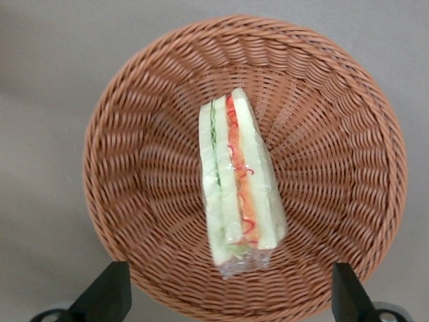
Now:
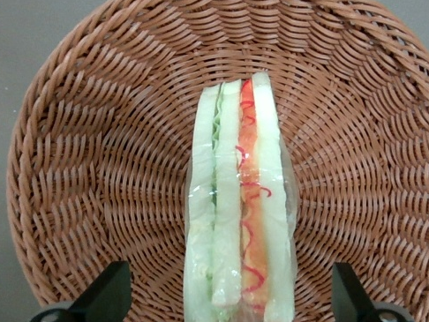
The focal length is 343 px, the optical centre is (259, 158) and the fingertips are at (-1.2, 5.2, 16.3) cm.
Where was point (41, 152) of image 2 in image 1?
[104, 146]
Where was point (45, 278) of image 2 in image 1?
[111, 232]
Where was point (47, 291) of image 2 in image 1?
[112, 241]
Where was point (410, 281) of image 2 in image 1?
[364, 232]
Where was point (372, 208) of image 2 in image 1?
[340, 168]
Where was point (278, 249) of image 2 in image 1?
[261, 205]
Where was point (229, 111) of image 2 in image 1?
[220, 120]
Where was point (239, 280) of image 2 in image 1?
[240, 227]
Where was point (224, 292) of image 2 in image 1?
[231, 235]
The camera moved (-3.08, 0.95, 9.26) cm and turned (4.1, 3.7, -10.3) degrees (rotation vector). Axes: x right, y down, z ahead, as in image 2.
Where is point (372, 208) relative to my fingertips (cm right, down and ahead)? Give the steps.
Match in image 1: (340, 168)
Lens distortion: small
Without the rotation = (340, 168) rotated by (-4.1, -3.7, 10.3) degrees = (312, 205)
Shift in x = 312 − 372 = -60 px
Pixels from centre = 312 − 259 = 53 px
Depth = (focal length × move right − pixels from centre × move ahead) / shift = (343 × (-3.08) − 53 × 9.26) / (-60) = (-1056.44 − 490.78) / (-60) = -1547.22 / (-60) = 25.8 cm
Right of the camera = (x − centre x) × depth / focal length = (372 − 259) × 25.8 / 343 = 8.5 cm
Down from the camera = (y − centre y) × depth / focal length = (208 − 158) × 25.8 / 343 = 3.8 cm
Offset = (right, down, depth) − fingertips = (8.5, 3.8, 25.8) − (-1.2, 5.2, 16.3) = (9.7, -1.4, 9.5) cm
Is that point where the fingertips would close? no
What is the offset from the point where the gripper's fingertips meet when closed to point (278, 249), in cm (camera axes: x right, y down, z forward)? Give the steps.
Match in image 1: (261, 205)
Lens distortion: small
Without the rotation = (261, 205) rotated by (-4.1, -3.7, 10.3) degrees = (228, 228)
Shift in x = 228 − 278 = -50 px
Pixels from centre = 228 − 259 = -31 px
Depth = (focal length × move right − pixels from centre × move ahead) / shift = (343 × (-3.08) − (-31) × 9.26) / (-50) = (-1056.44 − (-287.06)) / (-50) = -769.38 / (-50) = 15.4 cm
Right of the camera = (x − centre x) × depth / focal length = (278 − 259) × 15.4 / 343 = 0.9 cm
Down from the camera = (y − centre y) × depth / focal length = (249 − 158) × 15.4 / 343 = 4.1 cm
Offset = (right, down, depth) − fingertips = (0.9, 4.1, 15.4) − (-1.2, 5.2, 16.3) = (2.1, -1.1, -0.9) cm
Is that point where the fingertips would close? maybe
